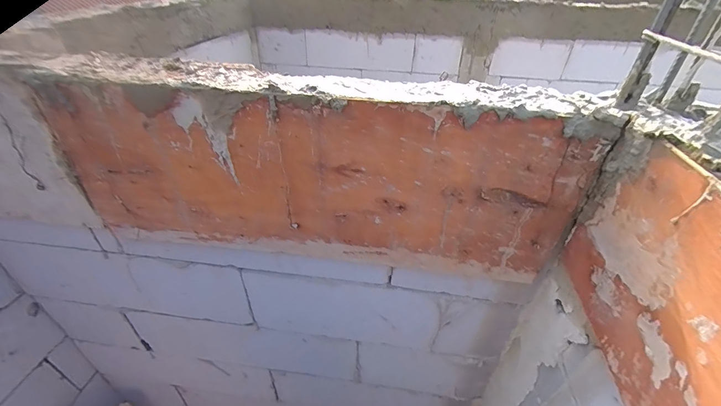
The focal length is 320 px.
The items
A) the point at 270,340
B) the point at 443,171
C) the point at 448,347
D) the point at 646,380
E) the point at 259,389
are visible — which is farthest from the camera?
the point at 259,389

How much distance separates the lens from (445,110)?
406 millimetres

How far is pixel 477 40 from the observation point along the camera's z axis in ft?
5.218

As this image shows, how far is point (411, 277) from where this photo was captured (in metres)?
0.605

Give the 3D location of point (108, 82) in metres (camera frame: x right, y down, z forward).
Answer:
(-0.345, -0.165, 0.442)

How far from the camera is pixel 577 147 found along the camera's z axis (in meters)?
0.404

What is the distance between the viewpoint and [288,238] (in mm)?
581

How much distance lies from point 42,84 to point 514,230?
0.710 meters

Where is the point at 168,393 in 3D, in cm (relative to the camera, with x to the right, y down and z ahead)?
(-63.6, 63.1, 107.4)

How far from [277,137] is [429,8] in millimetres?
1451

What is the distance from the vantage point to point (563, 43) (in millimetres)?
1533

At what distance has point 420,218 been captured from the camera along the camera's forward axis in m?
0.516

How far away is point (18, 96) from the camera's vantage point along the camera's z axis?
0.470m

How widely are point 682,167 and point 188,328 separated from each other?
0.956 metres

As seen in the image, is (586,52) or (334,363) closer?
(334,363)

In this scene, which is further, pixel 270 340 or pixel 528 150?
pixel 270 340

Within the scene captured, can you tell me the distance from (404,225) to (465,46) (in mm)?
1436

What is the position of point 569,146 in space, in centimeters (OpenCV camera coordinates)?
(26.2, -7.0, 40.4)

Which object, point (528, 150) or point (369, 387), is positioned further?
point (369, 387)

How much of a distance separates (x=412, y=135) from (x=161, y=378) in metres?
1.095

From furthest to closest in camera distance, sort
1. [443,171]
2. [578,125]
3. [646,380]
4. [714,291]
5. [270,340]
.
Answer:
[270,340] > [443,171] > [578,125] > [646,380] > [714,291]

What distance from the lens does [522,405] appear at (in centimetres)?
61.4

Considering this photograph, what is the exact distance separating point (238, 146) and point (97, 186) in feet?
0.922
